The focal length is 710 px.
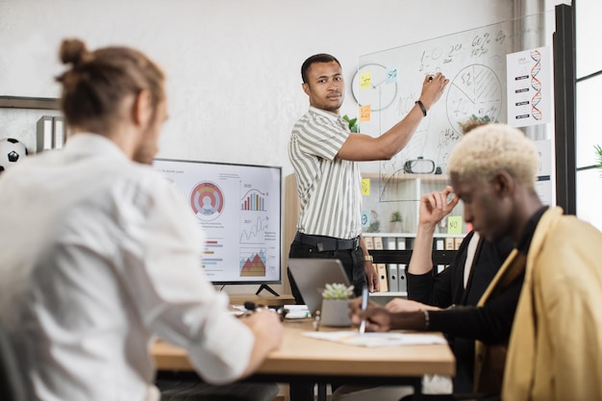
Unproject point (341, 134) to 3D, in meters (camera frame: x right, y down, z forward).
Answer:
(0.20, -0.32, 3.44)

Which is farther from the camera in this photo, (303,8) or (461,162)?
(303,8)

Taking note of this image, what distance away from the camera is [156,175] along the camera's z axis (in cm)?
120

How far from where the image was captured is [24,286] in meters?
1.13

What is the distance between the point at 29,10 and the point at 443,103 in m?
2.94

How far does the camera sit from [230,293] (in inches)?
195

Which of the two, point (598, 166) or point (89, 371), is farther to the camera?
point (598, 166)

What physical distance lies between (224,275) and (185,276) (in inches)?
136

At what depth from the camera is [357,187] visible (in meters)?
3.63

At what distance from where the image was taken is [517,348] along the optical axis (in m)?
1.48

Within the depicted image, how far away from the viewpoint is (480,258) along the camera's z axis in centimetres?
218

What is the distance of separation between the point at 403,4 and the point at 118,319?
4775 millimetres

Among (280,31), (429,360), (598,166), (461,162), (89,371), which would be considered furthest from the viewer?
(280,31)

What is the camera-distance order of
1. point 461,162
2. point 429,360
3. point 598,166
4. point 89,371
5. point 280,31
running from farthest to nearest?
1. point 280,31
2. point 598,166
3. point 461,162
4. point 429,360
5. point 89,371

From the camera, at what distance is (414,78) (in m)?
4.10

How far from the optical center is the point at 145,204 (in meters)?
1.15

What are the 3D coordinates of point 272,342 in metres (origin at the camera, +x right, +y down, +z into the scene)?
(-0.06, 0.30, 1.48)

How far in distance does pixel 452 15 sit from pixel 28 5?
3.15 metres

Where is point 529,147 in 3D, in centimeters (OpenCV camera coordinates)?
(54, -12, 166)

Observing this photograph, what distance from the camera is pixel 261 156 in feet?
17.0

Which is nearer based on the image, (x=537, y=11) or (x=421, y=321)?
(x=421, y=321)

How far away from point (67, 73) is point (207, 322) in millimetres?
536

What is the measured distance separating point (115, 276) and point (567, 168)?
7.46ft
